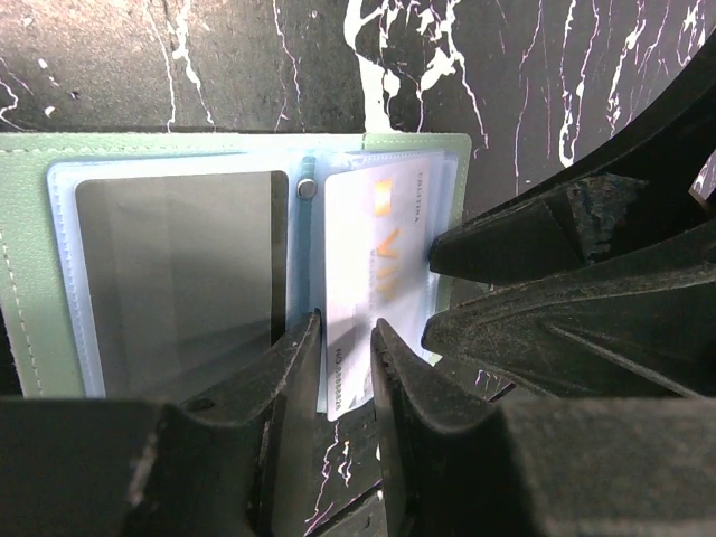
Prompt: To close the gap between the dark grey card at x=185, y=252 and the white VIP credit card at x=376, y=206 by moving only the white VIP credit card at x=376, y=206, which way should the arm slide it in the image, right or left?
a. right b. left
Response: b. left

Prompt: Would a hand coming straight in from the left edge of the frame pass the dark grey card at x=185, y=252's horizontal position before reaching the white VIP credit card at x=376, y=206's?
a. yes b. no
Response: a. yes

